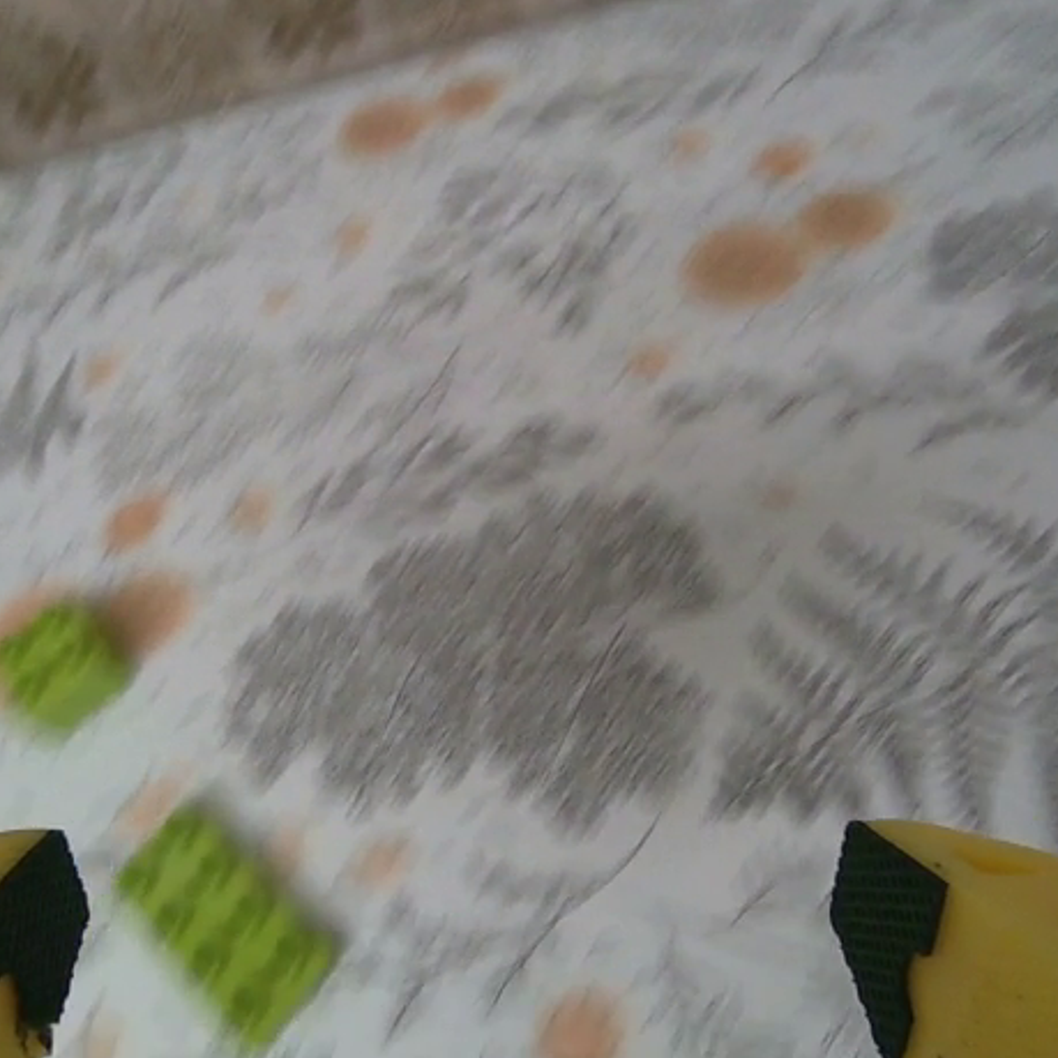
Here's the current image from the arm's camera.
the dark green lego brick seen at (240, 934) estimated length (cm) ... 6.3
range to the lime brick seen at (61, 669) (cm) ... 27.6
